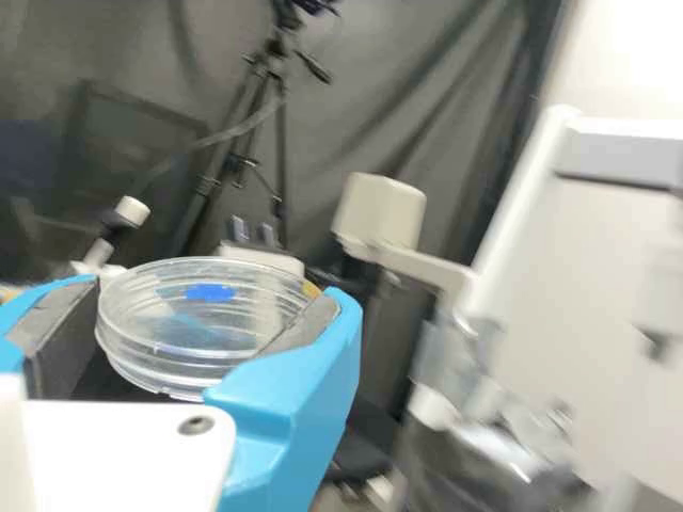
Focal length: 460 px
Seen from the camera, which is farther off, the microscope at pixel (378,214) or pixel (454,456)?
Comparing the microscope at pixel (378,214) with pixel (454,456), the object at greater depth is the microscope at pixel (378,214).

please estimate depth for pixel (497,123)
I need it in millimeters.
In camera coordinates, pixel (497,123) has a depth of 1137 millimeters.

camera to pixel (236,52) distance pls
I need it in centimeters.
The camera sees pixel (236,52) at a depth of 87.0 centimeters.

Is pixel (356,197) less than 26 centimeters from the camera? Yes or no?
no

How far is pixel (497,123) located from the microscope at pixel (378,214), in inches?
Between pixel (497,123) and the microscope at pixel (378,214), the distance is 31.2 inches.

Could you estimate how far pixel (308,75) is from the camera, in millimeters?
Along the camera's viewing axis, pixel (308,75) is 931 millimeters out.

